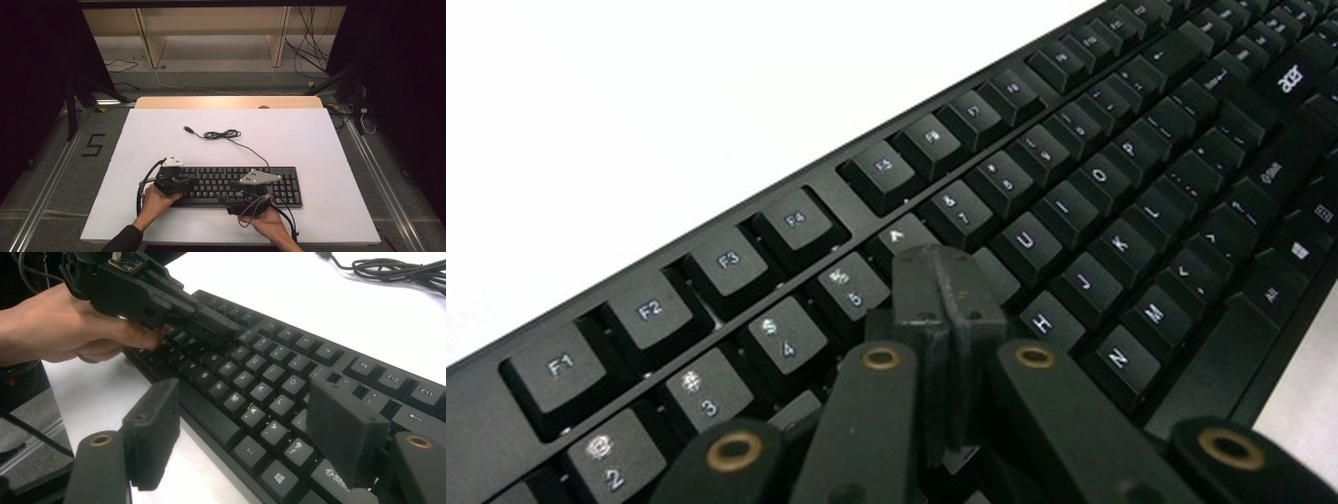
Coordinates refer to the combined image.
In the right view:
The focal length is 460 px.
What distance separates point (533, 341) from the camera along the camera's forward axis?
91 millimetres

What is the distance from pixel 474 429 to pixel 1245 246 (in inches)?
7.79

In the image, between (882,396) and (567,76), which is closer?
(882,396)

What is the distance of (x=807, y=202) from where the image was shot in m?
0.116

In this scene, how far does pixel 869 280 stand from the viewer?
0.109 meters

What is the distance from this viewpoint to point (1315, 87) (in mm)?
194

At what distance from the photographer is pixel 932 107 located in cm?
14.2

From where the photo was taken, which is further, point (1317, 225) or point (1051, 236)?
point (1317, 225)

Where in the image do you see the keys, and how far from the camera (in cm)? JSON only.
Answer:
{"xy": [1122, 190], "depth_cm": 13.9}

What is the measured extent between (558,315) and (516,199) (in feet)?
0.180

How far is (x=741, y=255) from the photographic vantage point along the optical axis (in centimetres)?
10.6

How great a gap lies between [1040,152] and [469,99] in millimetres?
174

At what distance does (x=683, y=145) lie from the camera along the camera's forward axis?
5.64 inches

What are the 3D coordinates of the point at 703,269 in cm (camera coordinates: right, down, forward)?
(-4.2, 0.4, 10.2)

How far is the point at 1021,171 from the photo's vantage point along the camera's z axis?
134 millimetres

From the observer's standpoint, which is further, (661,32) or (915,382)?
(661,32)

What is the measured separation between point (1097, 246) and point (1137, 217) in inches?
0.78

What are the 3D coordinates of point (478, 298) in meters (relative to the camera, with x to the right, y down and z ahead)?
(-0.102, 0.012, 0.112)
